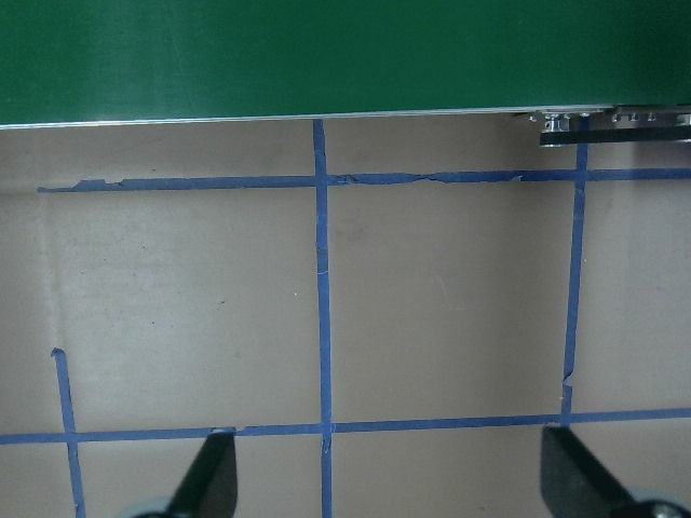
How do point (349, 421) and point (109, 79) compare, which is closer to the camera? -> Point (109, 79) is closer.
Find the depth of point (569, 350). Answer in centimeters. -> Estimated at 49.6 cm.
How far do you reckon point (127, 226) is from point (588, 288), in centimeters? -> roughly 43.7 cm
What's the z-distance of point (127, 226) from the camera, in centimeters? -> About 45.6 cm from the camera.
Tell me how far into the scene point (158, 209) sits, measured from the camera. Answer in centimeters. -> Point (158, 209) sits about 45.4 cm away.
